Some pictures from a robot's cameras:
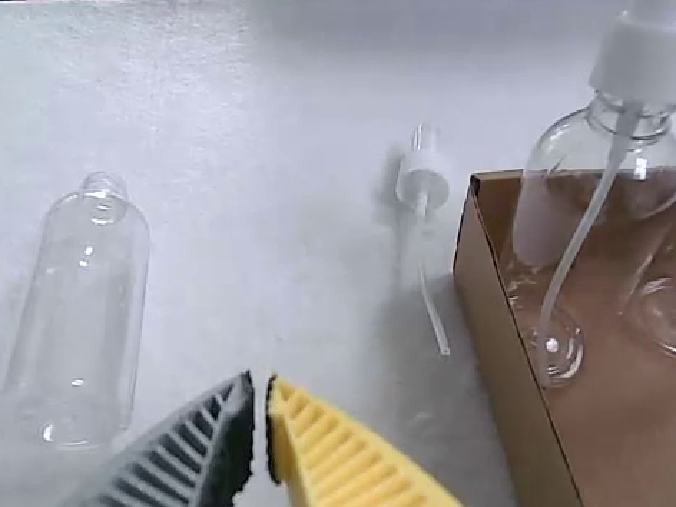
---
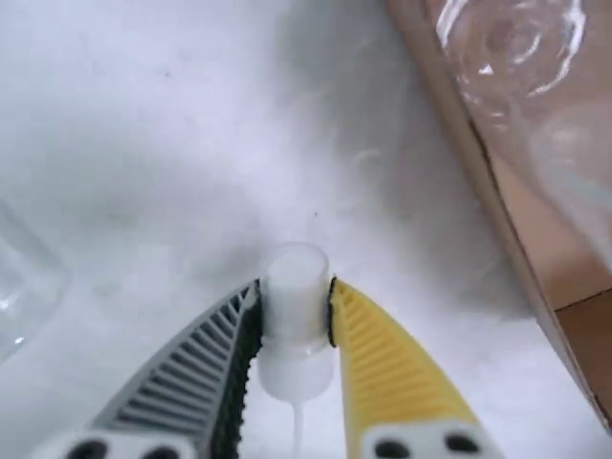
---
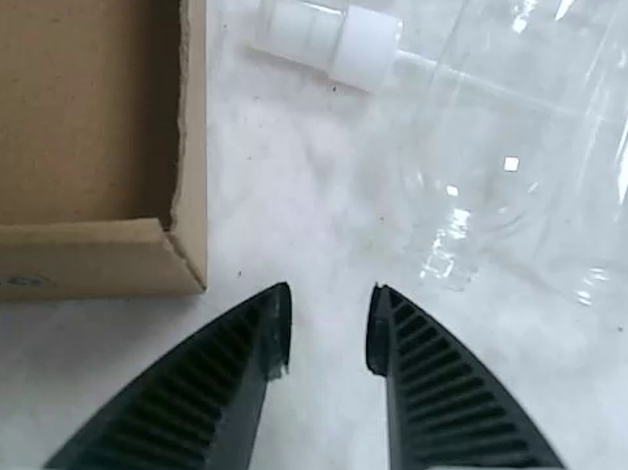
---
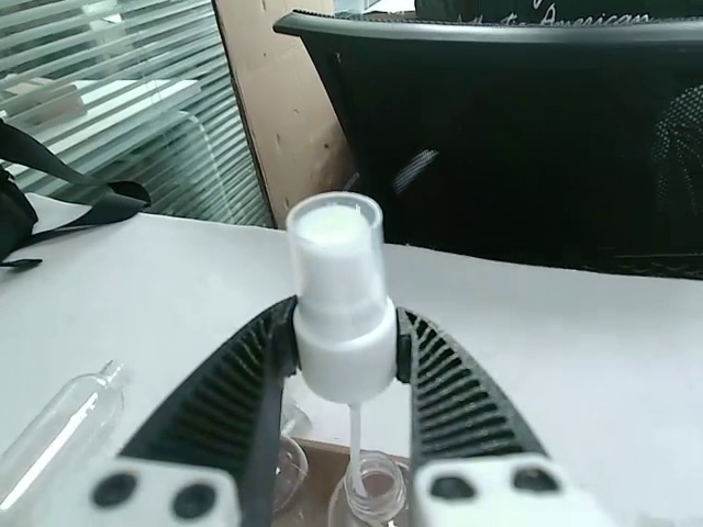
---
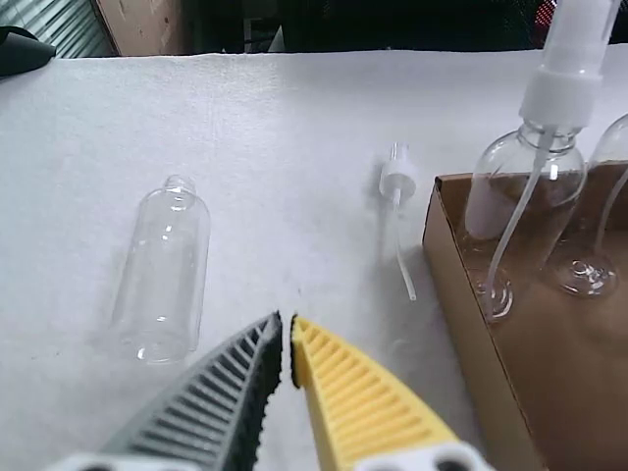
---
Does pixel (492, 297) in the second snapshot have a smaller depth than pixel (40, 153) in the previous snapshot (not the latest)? Yes
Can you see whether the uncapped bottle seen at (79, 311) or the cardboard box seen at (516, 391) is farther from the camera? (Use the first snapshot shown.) uncapped bottle
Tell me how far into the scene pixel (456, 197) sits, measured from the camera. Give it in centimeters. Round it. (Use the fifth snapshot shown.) 23
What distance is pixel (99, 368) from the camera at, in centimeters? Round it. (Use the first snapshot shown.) 24
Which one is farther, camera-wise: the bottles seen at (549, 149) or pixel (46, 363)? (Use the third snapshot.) bottles seen at (549, 149)
